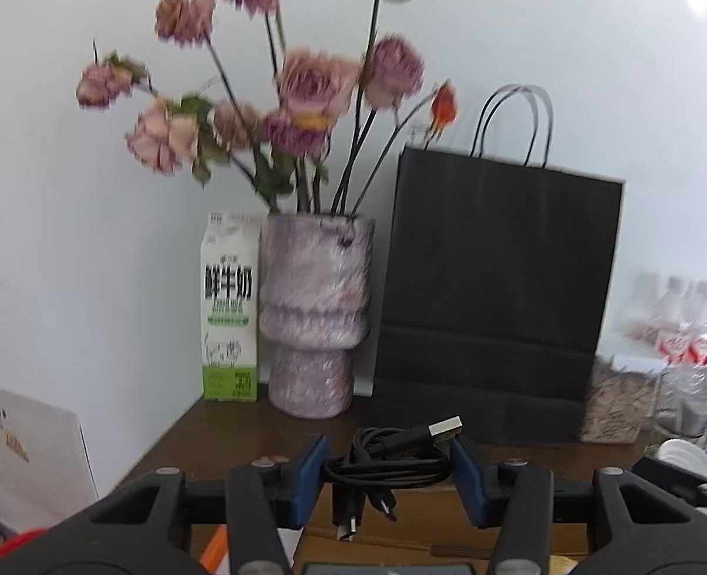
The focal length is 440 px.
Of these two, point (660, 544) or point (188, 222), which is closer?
point (660, 544)

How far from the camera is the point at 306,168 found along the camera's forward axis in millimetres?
440

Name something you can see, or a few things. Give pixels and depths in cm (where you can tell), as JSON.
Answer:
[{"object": "cardboard container", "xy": [395, 531], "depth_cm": 30.5}, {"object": "coiled black USB cable", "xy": [392, 460]}]

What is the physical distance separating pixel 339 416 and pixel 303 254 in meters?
0.208

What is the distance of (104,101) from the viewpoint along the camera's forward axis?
0.402 meters

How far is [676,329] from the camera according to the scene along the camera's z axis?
49.2cm

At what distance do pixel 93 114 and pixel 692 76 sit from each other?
947mm

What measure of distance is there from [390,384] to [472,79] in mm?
405

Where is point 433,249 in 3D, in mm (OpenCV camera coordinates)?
(85, -42, 467)

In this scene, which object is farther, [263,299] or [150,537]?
[263,299]

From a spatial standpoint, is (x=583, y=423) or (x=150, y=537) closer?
(x=150, y=537)

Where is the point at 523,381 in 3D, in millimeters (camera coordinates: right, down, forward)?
(194, 105, 467)

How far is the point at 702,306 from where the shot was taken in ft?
1.613

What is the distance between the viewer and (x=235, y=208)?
0.595 meters

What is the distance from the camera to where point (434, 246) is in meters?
0.466

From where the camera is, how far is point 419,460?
0.440 feet

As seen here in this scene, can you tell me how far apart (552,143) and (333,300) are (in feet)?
1.162

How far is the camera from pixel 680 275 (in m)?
0.519
